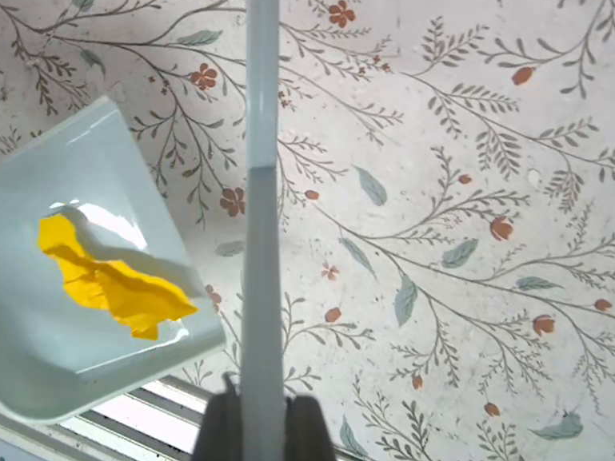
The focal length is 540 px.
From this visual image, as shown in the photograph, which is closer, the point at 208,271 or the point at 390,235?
the point at 390,235

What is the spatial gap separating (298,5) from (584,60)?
15.3cm

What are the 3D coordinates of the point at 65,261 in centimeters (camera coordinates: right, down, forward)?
(-12.3, 1.4, 27.0)

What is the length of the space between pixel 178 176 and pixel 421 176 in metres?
0.146

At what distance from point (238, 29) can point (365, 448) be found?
0.830 feet

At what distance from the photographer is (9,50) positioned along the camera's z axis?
0.320 m

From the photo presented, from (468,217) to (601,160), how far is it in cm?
7.3

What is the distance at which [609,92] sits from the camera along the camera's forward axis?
28.5 centimetres

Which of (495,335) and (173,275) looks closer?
(173,275)

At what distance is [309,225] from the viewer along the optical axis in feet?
1.075

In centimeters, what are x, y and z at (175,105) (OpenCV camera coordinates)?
(-8.1, -7.3, 31.7)

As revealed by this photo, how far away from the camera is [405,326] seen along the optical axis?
338 mm

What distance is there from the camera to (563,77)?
0.286m

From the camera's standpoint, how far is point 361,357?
1.142 feet

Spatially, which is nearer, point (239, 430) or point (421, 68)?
point (239, 430)

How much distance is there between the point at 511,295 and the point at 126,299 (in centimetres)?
21.1

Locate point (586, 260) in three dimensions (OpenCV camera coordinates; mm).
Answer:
(150, 12, 313)

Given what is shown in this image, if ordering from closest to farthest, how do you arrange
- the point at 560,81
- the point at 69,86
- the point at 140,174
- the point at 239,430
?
the point at 239,430 → the point at 140,174 → the point at 560,81 → the point at 69,86

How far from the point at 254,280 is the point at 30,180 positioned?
0.650ft

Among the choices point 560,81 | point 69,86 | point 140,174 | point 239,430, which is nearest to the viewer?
point 239,430

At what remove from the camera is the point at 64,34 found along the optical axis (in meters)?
0.312

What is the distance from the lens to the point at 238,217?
1.089ft

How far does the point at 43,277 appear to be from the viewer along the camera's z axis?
275mm
